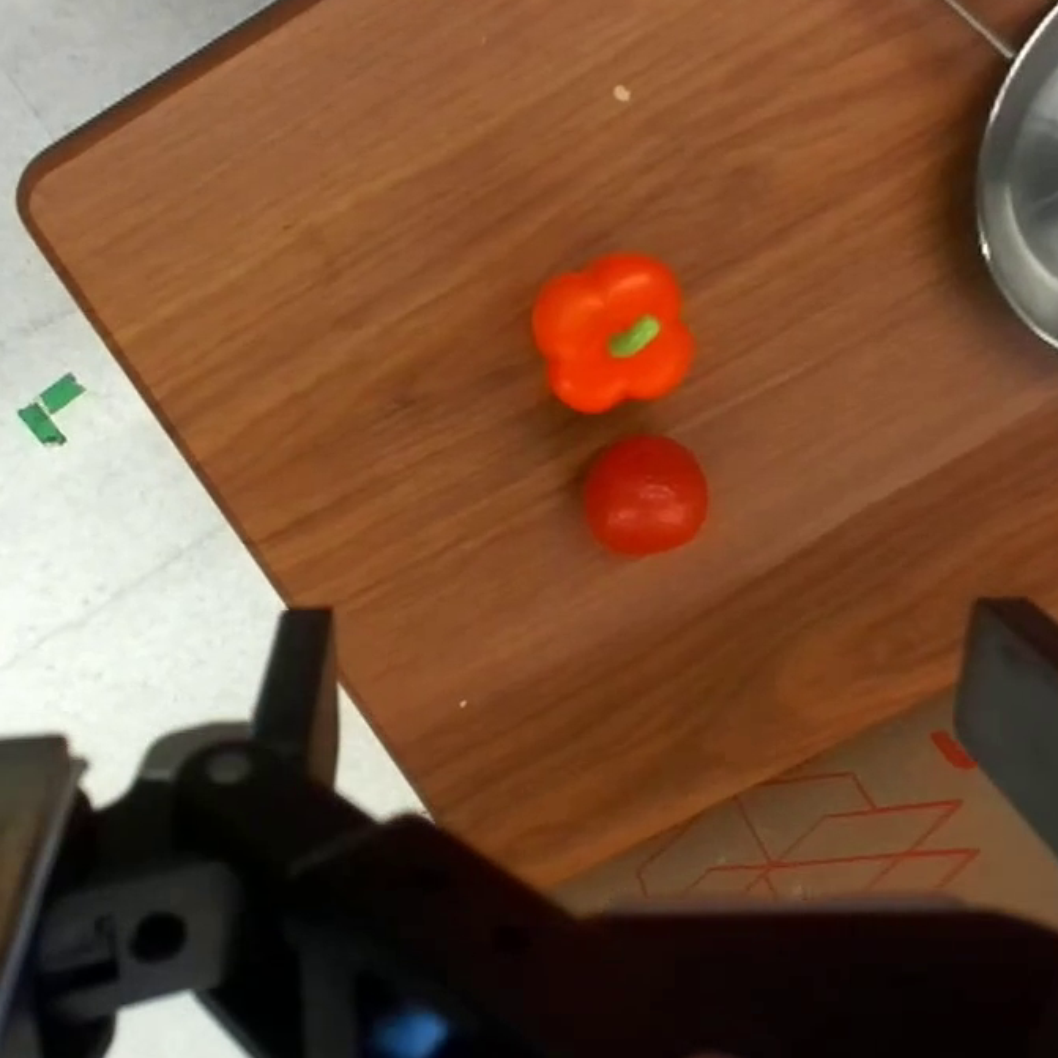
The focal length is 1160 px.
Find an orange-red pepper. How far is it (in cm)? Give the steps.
Location: (612, 335)
Endpoints: (592, 262), (629, 399)
Apparent size = sqrt((629 - 592)**2 + (399 - 262)**2) = 142 px
True size ~ 4.2 cm
Distance = focal length * true size / apparent size = 1160 * 4.2 / 142 = 34.3 cm
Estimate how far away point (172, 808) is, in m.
0.111
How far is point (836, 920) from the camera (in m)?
0.095
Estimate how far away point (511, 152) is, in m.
0.378
